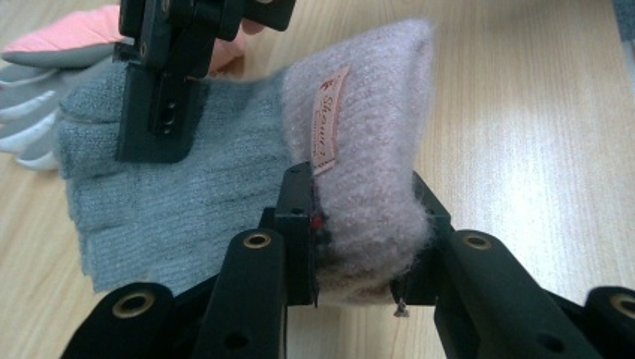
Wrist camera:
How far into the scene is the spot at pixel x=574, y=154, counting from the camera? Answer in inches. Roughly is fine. about 7 in
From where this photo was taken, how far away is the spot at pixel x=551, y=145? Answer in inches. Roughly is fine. about 7 in
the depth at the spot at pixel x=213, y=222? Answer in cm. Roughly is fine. about 11 cm
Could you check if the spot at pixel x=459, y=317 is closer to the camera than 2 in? no
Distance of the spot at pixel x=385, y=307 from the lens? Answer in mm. about 163 mm
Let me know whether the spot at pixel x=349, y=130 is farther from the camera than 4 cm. yes
